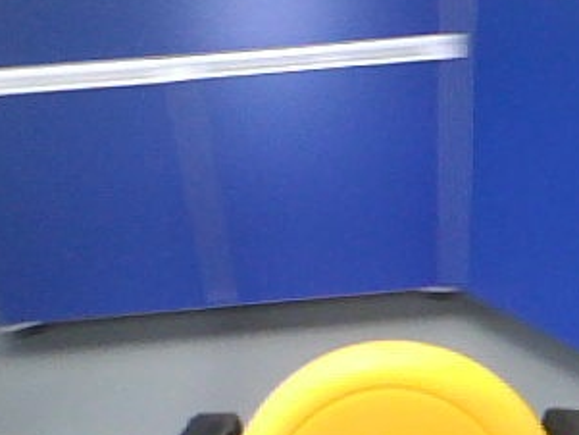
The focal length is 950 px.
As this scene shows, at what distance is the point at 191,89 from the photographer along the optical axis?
1.391 metres

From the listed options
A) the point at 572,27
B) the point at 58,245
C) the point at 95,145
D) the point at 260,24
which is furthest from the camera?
the point at 58,245

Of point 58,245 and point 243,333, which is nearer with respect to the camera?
point 58,245

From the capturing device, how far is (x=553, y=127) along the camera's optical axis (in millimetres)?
1269

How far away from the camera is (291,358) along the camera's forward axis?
5.278 ft

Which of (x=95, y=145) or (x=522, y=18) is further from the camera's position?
(x=95, y=145)

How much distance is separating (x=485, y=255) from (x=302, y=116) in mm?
376

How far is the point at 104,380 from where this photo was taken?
63.94 inches

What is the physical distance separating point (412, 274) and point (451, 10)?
477mm

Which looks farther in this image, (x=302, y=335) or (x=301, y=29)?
(x=302, y=335)

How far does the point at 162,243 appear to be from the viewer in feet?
5.118

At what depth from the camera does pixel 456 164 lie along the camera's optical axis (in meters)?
1.445

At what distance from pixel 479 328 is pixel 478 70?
1.621ft

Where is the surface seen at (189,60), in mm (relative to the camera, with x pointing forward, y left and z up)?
(1364, 138, 219)

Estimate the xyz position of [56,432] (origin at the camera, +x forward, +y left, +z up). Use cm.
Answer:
(153.9, 36.3, -33.8)

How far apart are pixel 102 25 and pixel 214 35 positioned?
14.8 centimetres

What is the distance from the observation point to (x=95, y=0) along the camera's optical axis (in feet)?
4.318

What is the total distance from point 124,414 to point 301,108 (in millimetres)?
570

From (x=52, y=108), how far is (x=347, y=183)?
0.442 meters

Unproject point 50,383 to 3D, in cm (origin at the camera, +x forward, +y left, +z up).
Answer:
(163.4, 39.4, -27.8)

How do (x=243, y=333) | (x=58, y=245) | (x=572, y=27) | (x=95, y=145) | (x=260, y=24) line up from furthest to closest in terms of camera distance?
1. (x=243, y=333)
2. (x=58, y=245)
3. (x=95, y=145)
4. (x=260, y=24)
5. (x=572, y=27)

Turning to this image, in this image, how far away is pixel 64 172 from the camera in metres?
1.481

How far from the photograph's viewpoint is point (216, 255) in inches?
61.83
